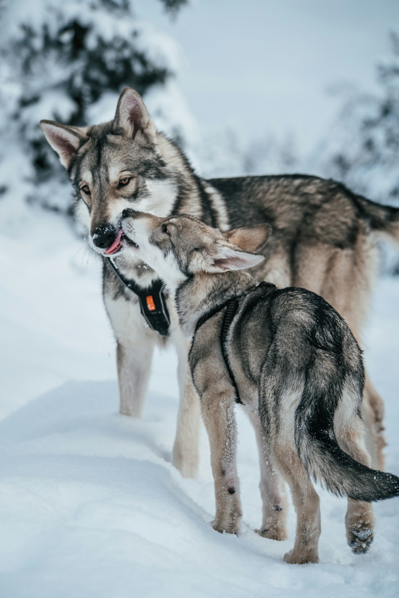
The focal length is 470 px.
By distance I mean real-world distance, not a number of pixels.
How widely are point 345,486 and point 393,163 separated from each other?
1831cm

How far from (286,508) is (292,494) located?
0.75 metres

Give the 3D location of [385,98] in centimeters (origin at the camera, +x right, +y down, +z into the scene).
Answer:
(736, -794, 1866)

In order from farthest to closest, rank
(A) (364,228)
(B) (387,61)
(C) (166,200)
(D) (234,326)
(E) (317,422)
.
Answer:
(B) (387,61)
(A) (364,228)
(C) (166,200)
(D) (234,326)
(E) (317,422)

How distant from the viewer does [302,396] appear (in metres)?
2.28

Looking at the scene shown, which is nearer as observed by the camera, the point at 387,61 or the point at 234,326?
the point at 234,326

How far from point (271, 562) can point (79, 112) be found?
428 inches

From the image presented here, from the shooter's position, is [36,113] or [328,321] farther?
[36,113]

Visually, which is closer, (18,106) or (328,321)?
(328,321)

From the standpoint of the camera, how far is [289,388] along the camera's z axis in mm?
2335

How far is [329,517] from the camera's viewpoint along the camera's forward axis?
344 cm

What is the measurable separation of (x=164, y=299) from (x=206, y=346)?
753mm

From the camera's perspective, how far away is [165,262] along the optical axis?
339 cm

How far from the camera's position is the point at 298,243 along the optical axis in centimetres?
440

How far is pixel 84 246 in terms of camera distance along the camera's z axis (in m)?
4.00

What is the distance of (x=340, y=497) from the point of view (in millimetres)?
2064

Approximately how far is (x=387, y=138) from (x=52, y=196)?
13738 millimetres

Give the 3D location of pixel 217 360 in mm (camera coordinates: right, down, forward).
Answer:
(114, 381, 2916)

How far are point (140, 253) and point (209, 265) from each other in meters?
0.53

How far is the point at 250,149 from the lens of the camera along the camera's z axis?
7226cm

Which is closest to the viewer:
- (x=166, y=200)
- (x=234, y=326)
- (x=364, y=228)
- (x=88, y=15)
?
(x=234, y=326)

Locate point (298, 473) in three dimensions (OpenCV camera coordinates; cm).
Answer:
(48, 85, 229)

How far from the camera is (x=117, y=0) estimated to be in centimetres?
1120
